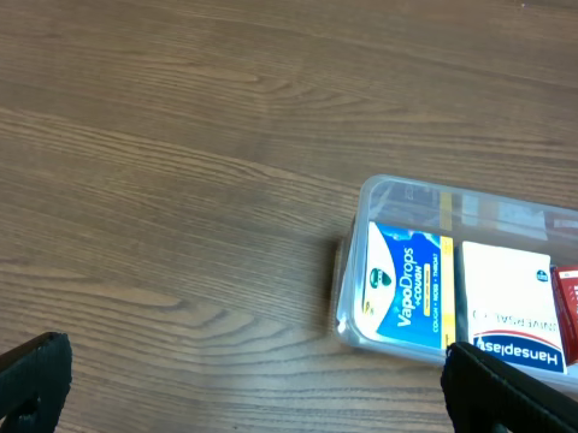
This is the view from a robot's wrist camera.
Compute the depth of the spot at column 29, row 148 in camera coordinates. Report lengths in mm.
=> around 394 millimeters
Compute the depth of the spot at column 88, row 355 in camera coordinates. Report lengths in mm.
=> around 322 millimeters
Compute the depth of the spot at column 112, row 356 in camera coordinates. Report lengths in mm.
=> around 325 millimeters
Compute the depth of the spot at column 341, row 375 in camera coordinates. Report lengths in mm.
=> around 347 millimeters
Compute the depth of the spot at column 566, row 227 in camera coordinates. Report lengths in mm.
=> around 349 millimeters
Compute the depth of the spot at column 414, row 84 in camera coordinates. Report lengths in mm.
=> around 502 millimeters
